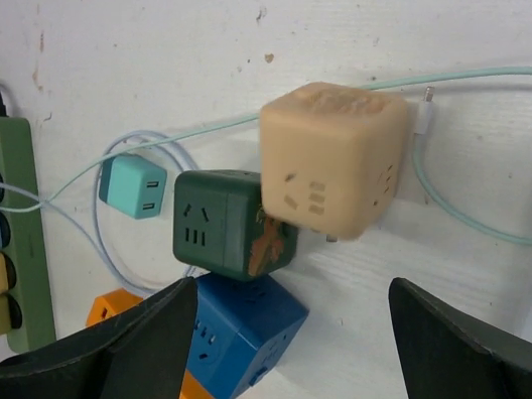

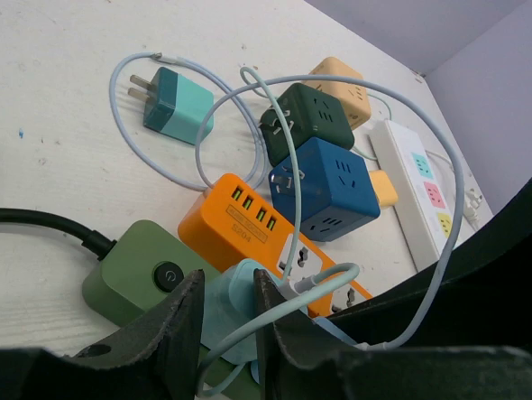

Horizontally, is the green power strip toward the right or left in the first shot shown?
Left.

